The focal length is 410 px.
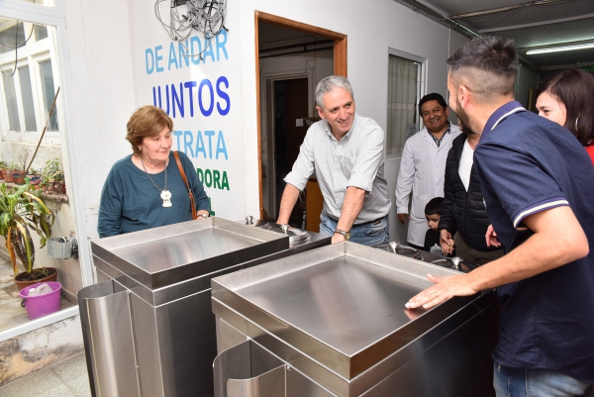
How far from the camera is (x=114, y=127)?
288cm

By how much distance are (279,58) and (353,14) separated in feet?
7.51

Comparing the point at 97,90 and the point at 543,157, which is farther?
the point at 97,90

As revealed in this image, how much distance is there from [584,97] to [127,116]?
8.93 ft

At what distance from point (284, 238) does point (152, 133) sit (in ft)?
2.86

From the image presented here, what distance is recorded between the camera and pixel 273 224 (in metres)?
1.68

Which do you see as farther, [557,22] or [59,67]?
[557,22]

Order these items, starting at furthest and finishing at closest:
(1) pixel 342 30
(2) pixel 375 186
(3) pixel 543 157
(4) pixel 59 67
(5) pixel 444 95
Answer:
(5) pixel 444 95 → (1) pixel 342 30 → (4) pixel 59 67 → (2) pixel 375 186 → (3) pixel 543 157

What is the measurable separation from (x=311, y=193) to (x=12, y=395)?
3.05 m

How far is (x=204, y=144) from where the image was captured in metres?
2.71

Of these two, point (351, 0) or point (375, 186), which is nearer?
point (375, 186)

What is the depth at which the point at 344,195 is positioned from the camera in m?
2.15

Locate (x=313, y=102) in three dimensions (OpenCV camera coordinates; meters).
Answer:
(0.21, -1.24, 5.30)

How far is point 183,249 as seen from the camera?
146 centimetres

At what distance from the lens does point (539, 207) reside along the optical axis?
815 mm

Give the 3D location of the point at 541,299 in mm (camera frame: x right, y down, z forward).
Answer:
(580, 240, 973)

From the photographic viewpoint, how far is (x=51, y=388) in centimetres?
236

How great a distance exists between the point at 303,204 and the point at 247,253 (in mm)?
3856

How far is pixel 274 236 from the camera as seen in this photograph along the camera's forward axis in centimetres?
150

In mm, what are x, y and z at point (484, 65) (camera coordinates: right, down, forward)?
(477, -337, 1041)

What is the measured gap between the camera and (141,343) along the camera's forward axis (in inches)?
50.4

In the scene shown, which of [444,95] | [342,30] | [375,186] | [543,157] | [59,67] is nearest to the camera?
[543,157]

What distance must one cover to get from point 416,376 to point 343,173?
4.30 feet
